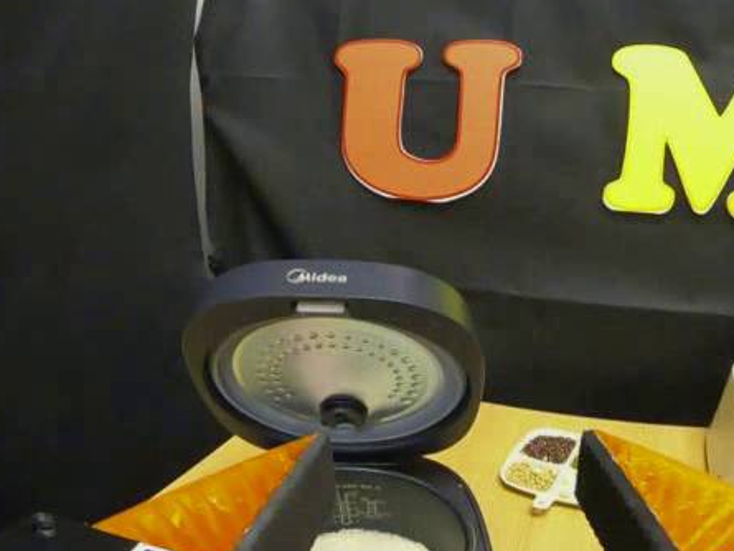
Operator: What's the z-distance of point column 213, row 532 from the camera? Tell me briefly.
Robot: That's 3.9 inches.
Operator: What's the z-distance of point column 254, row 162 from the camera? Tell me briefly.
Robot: That's 36.8 inches.
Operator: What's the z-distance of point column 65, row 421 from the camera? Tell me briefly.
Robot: That's 32.1 inches.
